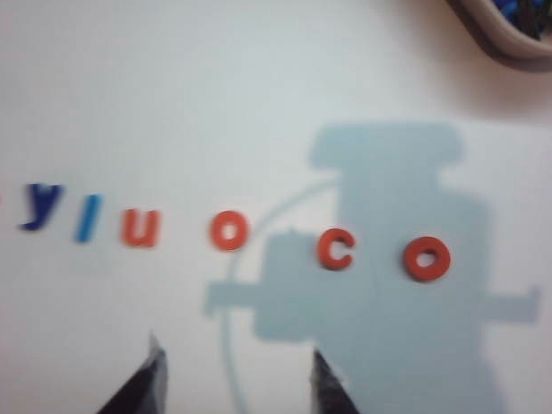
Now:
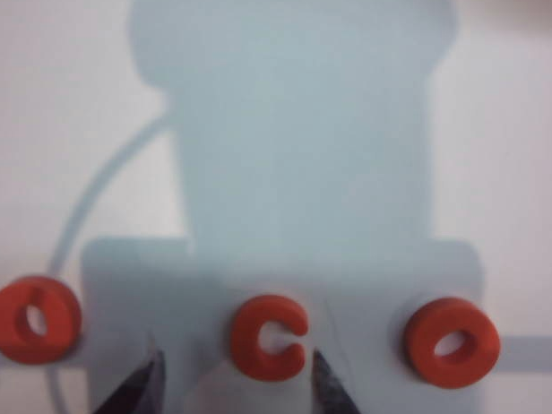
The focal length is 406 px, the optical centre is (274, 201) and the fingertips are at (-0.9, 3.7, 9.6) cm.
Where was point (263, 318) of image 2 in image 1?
[333, 238]
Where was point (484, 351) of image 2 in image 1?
[441, 260]
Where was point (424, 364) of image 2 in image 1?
[410, 266]
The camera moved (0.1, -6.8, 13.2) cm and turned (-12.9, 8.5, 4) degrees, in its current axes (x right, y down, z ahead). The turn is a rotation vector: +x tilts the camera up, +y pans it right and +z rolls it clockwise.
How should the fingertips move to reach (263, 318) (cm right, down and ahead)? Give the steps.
Match in image 1: (333, 238)
Lens distortion: small
Without the rotation = (333, 238) rotated by (12.9, -8.5, -4) degrees = (272, 144)
Parallax in y = 144 - 318 = -174 px
Pixels from centre = 144 - 201 = -57 px
Depth = (focal length * move down - pixels from centre * move ahead) / parallax = (406 * (-6.8) - (-57) * 13.2) / (-174) = (-2760.8 - (-752.4)) / (-174) = -2008.4 / (-174) = 11.5 cm
Right of the camera = (x - centre x) * depth / focal length = (263 - 274) * 11.5 / 406 = -0.3 cm
Down from the camera = (y - centre y) * depth / focal length = (318 - 201) * 11.5 / 406 = 3.3 cm
From the fingertips = (right, down, depth) - fingertips = (-0.3, 3.3, 11.5) - (-0.9, 3.7, 9.6) = (0.6, -0.4, 1.9) cm
Between the fingers? no
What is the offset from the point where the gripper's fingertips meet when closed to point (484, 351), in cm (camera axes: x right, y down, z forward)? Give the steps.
Match in image 1: (441, 260)
Lens distortion: small
Without the rotation = (441, 260) rotated by (12.9, -8.5, -4) degrees = (374, 158)
Parallax in y = 158 - 351 = -193 px
Pixels from centre = 158 - 201 = -43 px
Depth = (focal length * move down - pixels from centre * move ahead) / parallax = (406 * (-6.8) - (-43) * 13.2) / (-193) = (-2760.8 - (-567.6)) / (-193) = -2193.2 / (-193) = 11.4 cm
Right of the camera = (x - centre x) * depth / focal length = (484 - 274) * 11.4 / 406 = 5.9 cm
Down from the camera = (y - centre y) * depth / focal length = (351 - 201) * 11.4 / 406 = 4.2 cm
From the fingertips = (right, down, depth) - fingertips = (5.9, 4.2, 11.4) - (-0.9, 3.7, 9.6) = (6.8, 0.5, 1.8) cm
Between the fingers? no
